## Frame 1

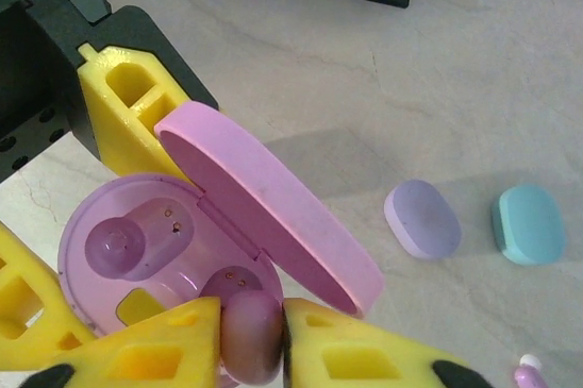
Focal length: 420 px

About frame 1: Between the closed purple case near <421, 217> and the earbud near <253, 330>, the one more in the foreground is the earbud.
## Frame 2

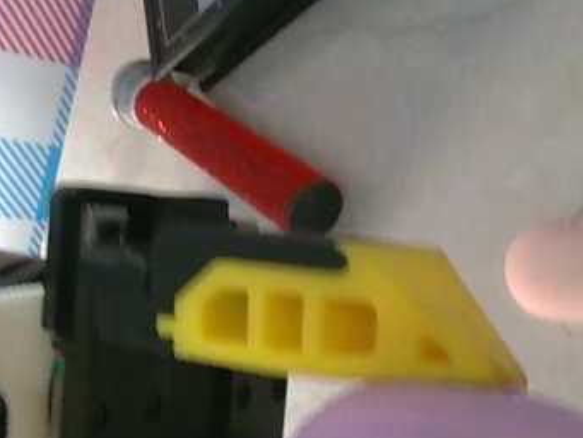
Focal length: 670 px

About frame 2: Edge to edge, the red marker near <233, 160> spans 3.8 centimeters.
